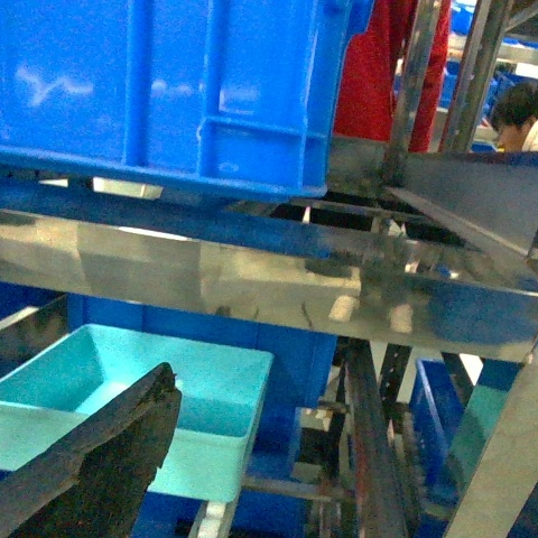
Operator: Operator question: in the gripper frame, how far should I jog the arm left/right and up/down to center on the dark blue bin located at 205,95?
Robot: 2.2 inches left; 1.7 inches up
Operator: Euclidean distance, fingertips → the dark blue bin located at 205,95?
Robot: 5.1 inches
